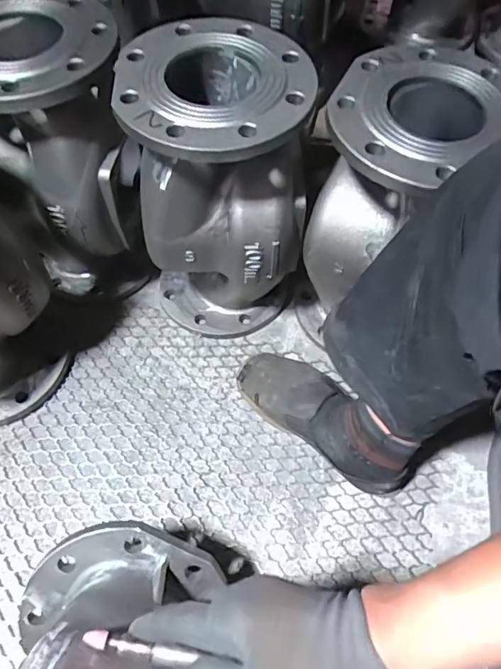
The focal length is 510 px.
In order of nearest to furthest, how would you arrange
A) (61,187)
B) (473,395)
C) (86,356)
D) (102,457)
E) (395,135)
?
1. (473,395)
2. (395,135)
3. (61,187)
4. (102,457)
5. (86,356)

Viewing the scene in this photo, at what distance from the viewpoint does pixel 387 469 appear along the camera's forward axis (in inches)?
23.95

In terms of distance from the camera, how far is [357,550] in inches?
25.61

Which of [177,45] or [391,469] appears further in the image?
[391,469]

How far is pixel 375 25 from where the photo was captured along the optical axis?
0.894 metres

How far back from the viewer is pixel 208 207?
0.580 meters

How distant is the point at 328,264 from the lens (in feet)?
2.120

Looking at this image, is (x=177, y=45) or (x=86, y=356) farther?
(x=86, y=356)

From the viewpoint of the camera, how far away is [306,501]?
68.1 cm

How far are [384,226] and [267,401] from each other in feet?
0.909

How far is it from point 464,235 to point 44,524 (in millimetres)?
599

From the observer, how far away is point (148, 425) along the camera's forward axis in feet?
2.368

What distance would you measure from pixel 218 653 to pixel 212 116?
439 mm

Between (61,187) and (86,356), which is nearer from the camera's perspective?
(61,187)

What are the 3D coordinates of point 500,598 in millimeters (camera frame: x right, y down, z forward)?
(138, 146, 279)

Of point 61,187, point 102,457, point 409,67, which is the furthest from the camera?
point 102,457

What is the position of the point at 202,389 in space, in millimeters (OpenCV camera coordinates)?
(-71, 82, 753)

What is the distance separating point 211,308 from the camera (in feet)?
2.596

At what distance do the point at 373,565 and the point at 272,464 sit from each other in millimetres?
179

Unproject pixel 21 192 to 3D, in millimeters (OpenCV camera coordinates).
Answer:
(-288, -179, 635)

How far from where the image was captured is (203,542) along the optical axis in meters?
0.648

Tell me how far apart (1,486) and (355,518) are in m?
0.471

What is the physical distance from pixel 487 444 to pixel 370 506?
0.200 metres
